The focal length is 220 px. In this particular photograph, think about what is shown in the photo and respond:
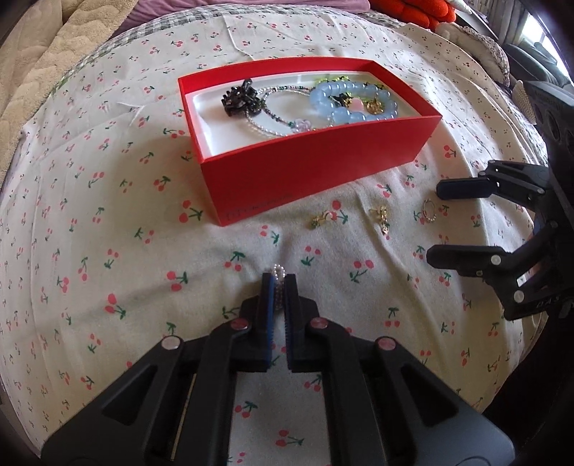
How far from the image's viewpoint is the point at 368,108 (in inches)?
5.60

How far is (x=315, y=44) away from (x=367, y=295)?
353mm

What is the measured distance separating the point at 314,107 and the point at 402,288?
0.131m

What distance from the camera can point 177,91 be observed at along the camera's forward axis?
7.21 inches

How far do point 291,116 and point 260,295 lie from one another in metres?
0.107

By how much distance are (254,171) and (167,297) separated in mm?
82

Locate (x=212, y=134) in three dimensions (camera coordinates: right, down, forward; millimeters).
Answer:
(-37, -52, 114)

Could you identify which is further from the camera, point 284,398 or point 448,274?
point 448,274

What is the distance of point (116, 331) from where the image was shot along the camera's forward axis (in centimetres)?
9.3

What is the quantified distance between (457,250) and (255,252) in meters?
0.121

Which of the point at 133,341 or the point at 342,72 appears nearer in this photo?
the point at 133,341

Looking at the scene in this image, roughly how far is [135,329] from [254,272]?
0.079 metres

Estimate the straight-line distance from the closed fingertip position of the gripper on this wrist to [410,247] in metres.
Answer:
0.096

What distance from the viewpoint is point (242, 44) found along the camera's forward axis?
24.5cm

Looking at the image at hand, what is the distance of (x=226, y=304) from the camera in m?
0.109

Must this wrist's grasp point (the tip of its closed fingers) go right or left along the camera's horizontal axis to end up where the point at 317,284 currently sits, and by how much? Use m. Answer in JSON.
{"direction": "right", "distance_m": 0.023}

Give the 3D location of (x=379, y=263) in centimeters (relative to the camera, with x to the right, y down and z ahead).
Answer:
(6.4, 2.4, 12.8)

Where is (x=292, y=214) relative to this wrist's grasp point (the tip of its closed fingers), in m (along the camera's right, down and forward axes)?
(0.010, -0.042, 0.007)

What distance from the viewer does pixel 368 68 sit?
16.0 centimetres

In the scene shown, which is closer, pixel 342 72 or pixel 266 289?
pixel 266 289

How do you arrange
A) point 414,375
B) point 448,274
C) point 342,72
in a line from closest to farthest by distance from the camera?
point 414,375
point 448,274
point 342,72

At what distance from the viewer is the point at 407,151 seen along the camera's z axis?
0.147 metres

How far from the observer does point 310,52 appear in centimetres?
23.4

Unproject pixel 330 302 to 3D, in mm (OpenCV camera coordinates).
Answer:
(30, 43, 117)

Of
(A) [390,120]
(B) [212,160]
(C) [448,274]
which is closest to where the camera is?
(B) [212,160]

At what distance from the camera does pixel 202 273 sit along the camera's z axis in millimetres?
114

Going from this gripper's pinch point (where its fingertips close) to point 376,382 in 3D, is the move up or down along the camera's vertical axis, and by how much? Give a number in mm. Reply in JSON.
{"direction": "down", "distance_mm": 19}
